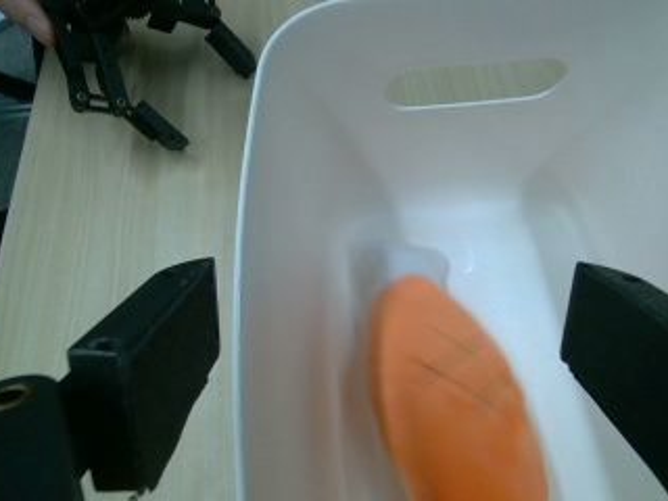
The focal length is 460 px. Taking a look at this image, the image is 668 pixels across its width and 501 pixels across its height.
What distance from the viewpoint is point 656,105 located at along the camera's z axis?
207 millimetres

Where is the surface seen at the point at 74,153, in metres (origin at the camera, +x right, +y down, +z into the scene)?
(-0.192, -0.072, 0.338)

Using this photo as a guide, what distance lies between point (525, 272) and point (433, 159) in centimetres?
8.9

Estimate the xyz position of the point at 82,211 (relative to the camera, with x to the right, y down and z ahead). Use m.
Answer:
(-0.173, -0.027, 0.316)

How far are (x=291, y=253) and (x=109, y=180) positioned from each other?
201 millimetres

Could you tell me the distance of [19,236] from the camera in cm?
31.0

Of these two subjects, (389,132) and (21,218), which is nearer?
(389,132)

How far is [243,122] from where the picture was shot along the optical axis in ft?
1.122

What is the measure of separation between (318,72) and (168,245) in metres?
0.166

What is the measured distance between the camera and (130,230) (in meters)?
0.308

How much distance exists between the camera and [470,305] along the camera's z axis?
267 millimetres

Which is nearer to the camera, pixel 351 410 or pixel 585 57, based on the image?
pixel 585 57

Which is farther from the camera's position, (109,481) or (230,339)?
(230,339)

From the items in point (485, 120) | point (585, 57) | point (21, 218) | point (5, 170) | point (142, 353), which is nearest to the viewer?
point (142, 353)

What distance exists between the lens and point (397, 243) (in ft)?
0.939

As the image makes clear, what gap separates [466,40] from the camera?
19.5 cm

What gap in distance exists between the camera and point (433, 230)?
289 millimetres

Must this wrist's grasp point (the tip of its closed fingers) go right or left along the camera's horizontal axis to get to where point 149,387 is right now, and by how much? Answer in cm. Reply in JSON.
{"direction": "left", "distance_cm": 3.9}

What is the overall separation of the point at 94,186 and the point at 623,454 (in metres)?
0.364

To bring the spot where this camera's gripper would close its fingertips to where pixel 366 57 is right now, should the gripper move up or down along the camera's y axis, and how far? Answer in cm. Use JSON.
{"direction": "up", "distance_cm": 9.1}

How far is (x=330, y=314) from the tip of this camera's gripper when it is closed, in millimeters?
155

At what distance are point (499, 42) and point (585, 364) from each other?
15.7cm

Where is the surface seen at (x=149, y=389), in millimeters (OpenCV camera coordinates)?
(-28, 21, 69)

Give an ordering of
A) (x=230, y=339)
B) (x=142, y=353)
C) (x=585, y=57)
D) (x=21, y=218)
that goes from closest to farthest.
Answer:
(x=142, y=353) < (x=585, y=57) < (x=230, y=339) < (x=21, y=218)

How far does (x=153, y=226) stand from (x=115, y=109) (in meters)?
0.078

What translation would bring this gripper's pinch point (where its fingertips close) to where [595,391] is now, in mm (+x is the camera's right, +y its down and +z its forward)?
(40, 22, -24)

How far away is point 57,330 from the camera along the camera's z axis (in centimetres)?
28.1
